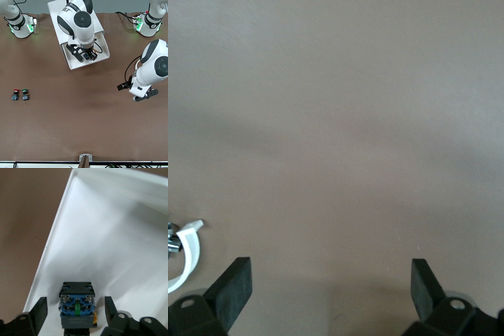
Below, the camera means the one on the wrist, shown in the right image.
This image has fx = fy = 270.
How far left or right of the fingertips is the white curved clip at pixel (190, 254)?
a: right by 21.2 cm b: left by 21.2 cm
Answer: b
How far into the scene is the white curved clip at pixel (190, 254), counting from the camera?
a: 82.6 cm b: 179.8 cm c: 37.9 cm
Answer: c
